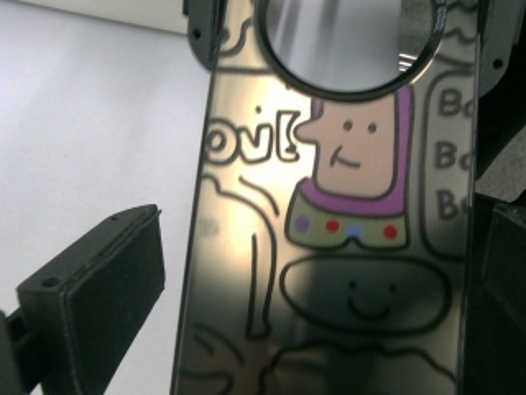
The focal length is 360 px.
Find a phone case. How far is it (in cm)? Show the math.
Pixel: (322, 298)
Endpoints: (198, 189), (470, 205)
Span in the image = √((470 − 198)² + (205 − 189)²) = 272 px
Actual span ≈ 6.7 cm
Distance = focal length × actual span / span in the image = 360 × 6.7 / 272 = 8.9 cm
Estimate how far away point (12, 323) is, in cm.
5.6
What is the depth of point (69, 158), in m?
0.203
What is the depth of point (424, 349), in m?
0.079
